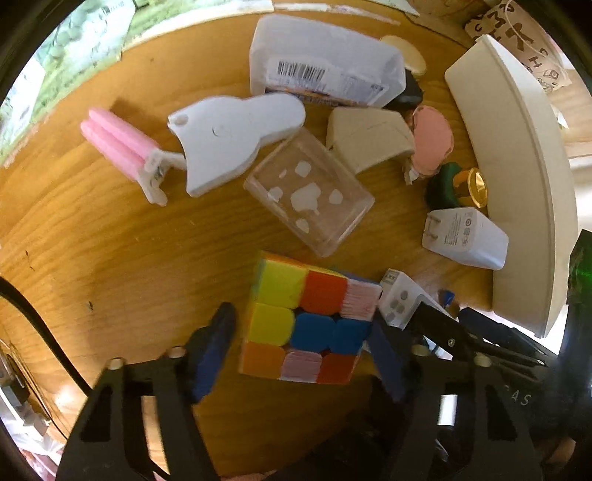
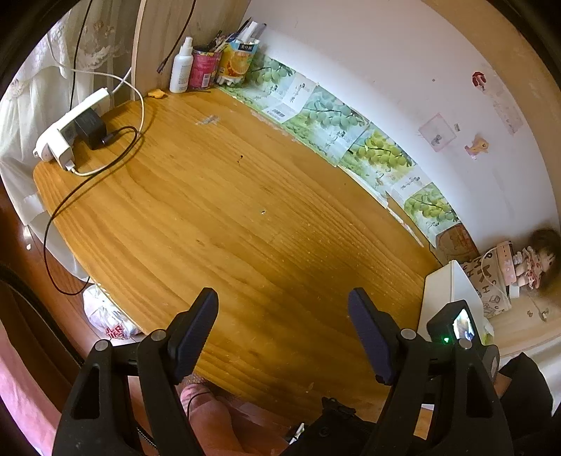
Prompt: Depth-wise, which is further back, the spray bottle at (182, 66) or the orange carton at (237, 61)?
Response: orange carton

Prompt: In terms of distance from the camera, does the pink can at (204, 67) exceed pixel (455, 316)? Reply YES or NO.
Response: YES

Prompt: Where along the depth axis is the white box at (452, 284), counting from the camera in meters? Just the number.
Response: 0.315

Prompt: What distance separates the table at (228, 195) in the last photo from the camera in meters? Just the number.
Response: 0.297

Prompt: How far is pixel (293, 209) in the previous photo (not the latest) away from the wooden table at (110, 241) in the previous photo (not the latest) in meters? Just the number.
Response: 0.129

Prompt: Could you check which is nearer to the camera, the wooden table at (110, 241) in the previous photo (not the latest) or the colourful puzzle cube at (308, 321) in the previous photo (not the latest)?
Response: colourful puzzle cube

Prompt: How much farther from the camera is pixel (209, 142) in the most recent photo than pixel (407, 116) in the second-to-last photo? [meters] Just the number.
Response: 0.183

